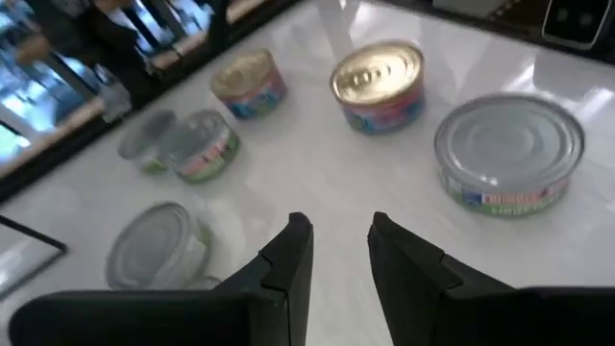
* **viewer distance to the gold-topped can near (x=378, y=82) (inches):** 10.7
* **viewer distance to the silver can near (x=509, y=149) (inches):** 7.8
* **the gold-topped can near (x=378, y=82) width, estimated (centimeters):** 7.8
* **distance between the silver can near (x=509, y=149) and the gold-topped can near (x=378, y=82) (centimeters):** 12.1
